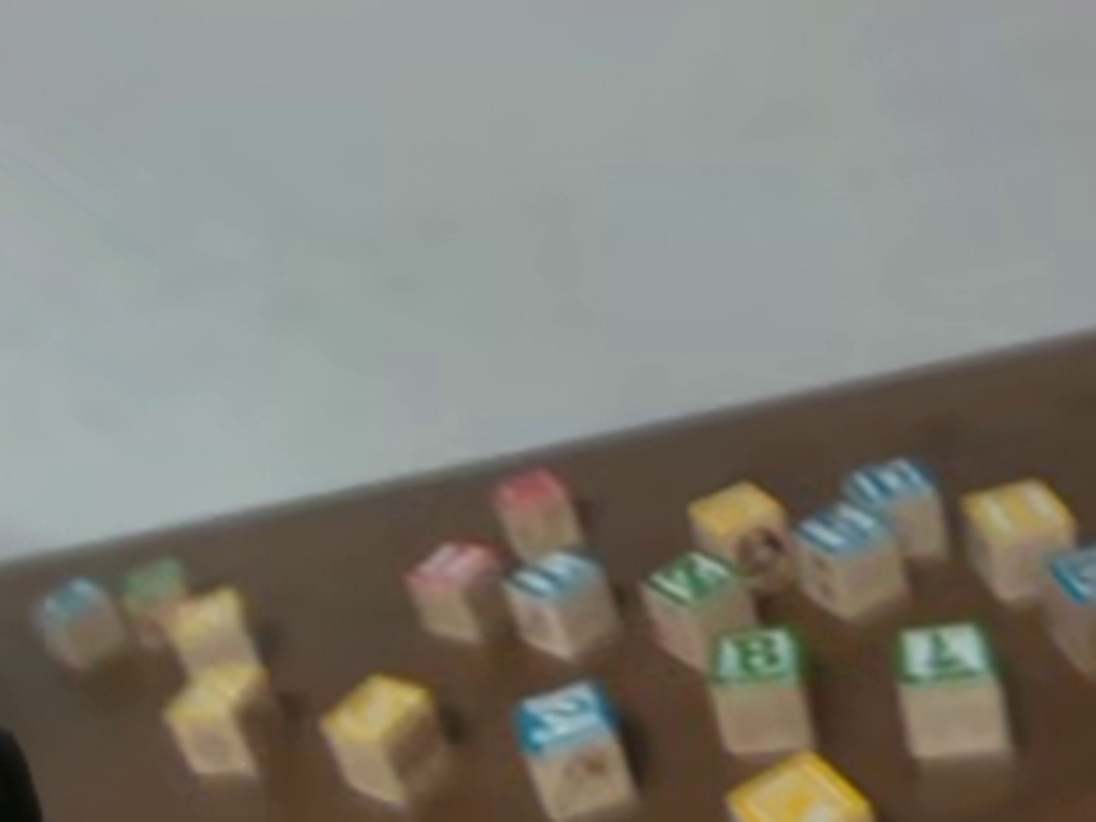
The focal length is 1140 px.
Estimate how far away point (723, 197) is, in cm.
59.2
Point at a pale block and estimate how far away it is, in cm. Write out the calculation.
Position in the image: (1020, 526)
Edge pixels: (1008, 484), (1037, 596)
Span in pixels = √((1037 - 1008)² + (596 - 484)²) = 116 px
Actual span ≈ 4.3 cm
Distance from the camera = focal length × actual span / span in pixels = 1140 × 4.3 / 116 = 42.3 cm
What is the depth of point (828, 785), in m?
0.319
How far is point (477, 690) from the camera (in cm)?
45.7
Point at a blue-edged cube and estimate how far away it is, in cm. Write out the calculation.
Position in the image: (572, 736)
Edge pixels: (557, 693), (593, 821)
Span in pixels = √((593 - 557)² + (821 - 693)²) = 133 px
Actual span ≈ 4.3 cm
Distance from the camera = focal length × actual span / span in pixels = 1140 × 4.3 / 133 = 36.9 cm
